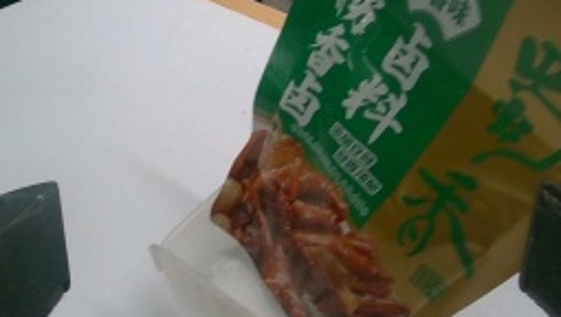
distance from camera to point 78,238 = 33.0 centimetres
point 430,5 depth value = 17.8 centimetres
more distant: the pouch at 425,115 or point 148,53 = point 148,53
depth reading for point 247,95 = 44.8 centimetres
